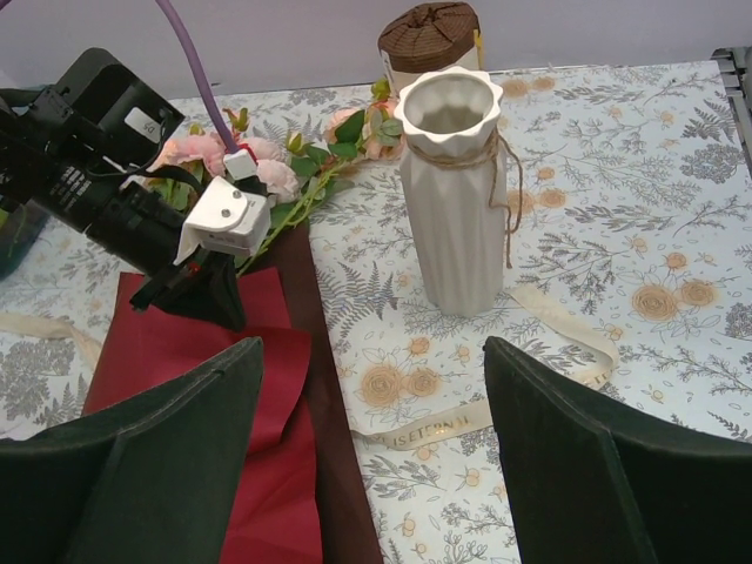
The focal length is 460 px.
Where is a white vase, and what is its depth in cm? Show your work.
Pixel: (448, 112)
Opposite edges: (404, 193), (490, 191)
Size in the image = sqrt((490 - 404)**2 + (193 - 191)**2) = 86 px
True size ~ 6.3 cm
Distance = focal length * true size / size in the image = 460 * 6.3 / 86 = 33.7 cm
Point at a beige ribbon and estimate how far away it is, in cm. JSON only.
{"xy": [468, 417], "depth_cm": 42.8}
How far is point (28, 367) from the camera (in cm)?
56.2
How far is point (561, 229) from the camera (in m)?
0.509
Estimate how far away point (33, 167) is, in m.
0.294
